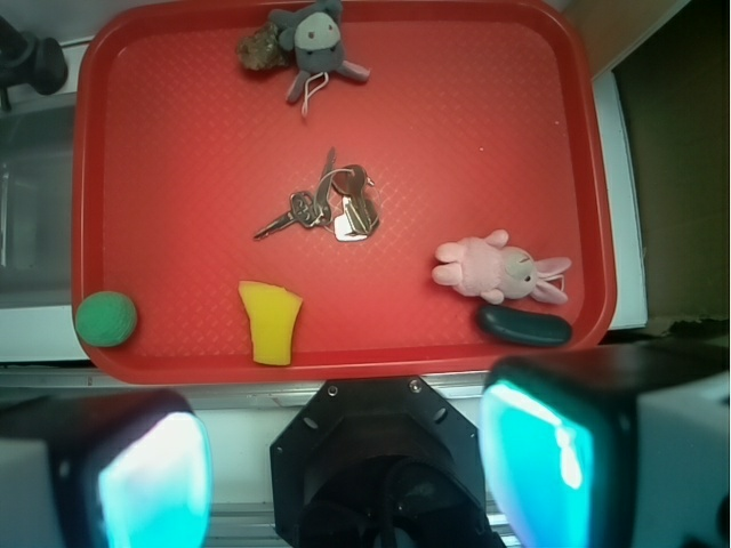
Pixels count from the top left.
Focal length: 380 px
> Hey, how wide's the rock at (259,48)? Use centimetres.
3.2 cm
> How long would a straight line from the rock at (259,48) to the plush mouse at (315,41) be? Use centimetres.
4.4 cm
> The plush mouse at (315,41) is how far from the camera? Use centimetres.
26.1 cm
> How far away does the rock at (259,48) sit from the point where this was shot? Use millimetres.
271 mm
